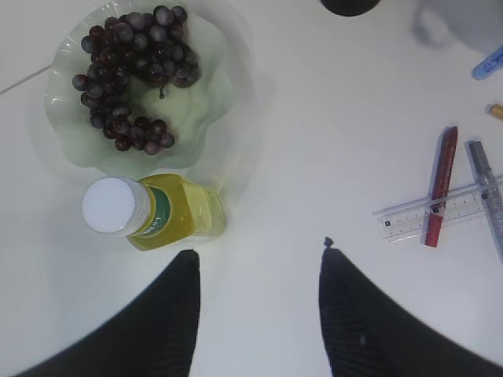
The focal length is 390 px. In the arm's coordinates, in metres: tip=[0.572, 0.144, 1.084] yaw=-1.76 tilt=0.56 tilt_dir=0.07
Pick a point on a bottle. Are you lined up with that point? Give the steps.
Bottle: at (161, 210)
Where the gripper would land: (300, 252)
Error right in the image ~ -0.097 m
Error up in the image ~ 0.034 m
Image right, in the arm's axes = (cos(yaw), sin(yaw)) = (cos(-1.76), sin(-1.76)) = (-0.188, -0.982)
Image up, in the arm's axes = (-sin(yaw), cos(yaw)) = (0.982, -0.188)
Move = error right * image right + error up * image up = -0.097 * (-0.188, -0.982) + 0.034 * (0.982, -0.188) = (0.052, 0.089) m
Target = tip + move = (0.572, 0.144) + (0.052, 0.089) = (0.624, 0.233) m
Length of the move = sqrt(0.052**2 + 0.089**2) = 0.103 m
Lined up (within 0.02 m)? 0.103 >= 0.02, so no
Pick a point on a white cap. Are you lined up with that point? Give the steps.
White cap: at (115, 202)
Where the gripper would land: (300, 252)
Error right in the image ~ -0.113 m
Error up in the image ~ 0.036 m
Image right, in the arm's axes = (cos(yaw), sin(yaw)) = (cos(-1.76), sin(-1.76)) = (-0.188, -0.982)
Image up, in the arm's axes = (-sin(yaw), cos(yaw)) = (0.982, -0.188)
Move = error right * image right + error up * image up = -0.113 * (-0.188, -0.982) + 0.036 * (0.982, -0.188) = (0.057, 0.104) m
Target = tip + move = (0.572, 0.144) + (0.057, 0.104) = (0.629, 0.248) m
Length of the move = sqrt(0.057**2 + 0.104**2) = 0.119 m
Lined up (within 0.02 m)? 0.119 >= 0.02, so no
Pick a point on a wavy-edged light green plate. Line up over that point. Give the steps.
Wavy-edged light green plate: at (192, 107)
Where the gripper would land: (300, 252)
Error right in the image ~ -0.129 m
Error up in the image ~ 0.173 m
Image right, in the arm's axes = (cos(yaw), sin(yaw)) = (cos(-1.76), sin(-1.76)) = (-0.188, -0.982)
Image up, in the arm's axes = (-sin(yaw), cos(yaw)) = (0.982, -0.188)
Move = error right * image right + error up * image up = -0.129 * (-0.188, -0.982) + 0.173 * (0.982, -0.188) = (0.194, 0.094) m
Target = tip + move = (0.572, 0.144) + (0.194, 0.094) = (0.766, 0.238) m
Length of the move = sqrt(0.194**2 + 0.094**2) = 0.216 m
Lined up already (within 0.02 m)? 0.216 >= 0.02, so no
